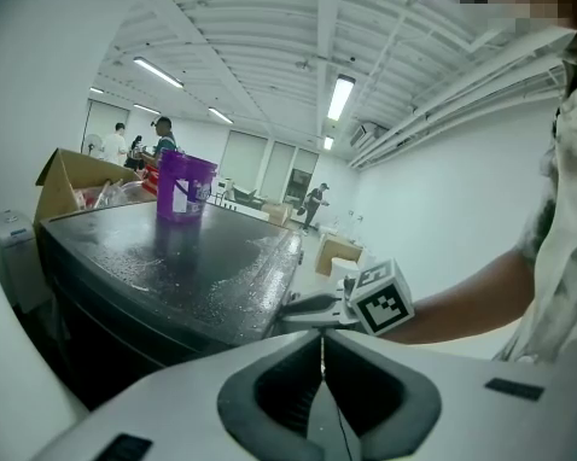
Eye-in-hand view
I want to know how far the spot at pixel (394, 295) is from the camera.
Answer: About 7.3 in.
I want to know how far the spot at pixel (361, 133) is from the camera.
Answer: About 123.7 in.
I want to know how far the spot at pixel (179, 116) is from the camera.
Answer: About 194.0 in.
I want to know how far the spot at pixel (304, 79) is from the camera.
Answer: About 92.7 in.
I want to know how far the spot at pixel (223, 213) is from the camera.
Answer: About 28.3 in.
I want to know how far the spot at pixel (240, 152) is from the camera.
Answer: About 191.4 in.
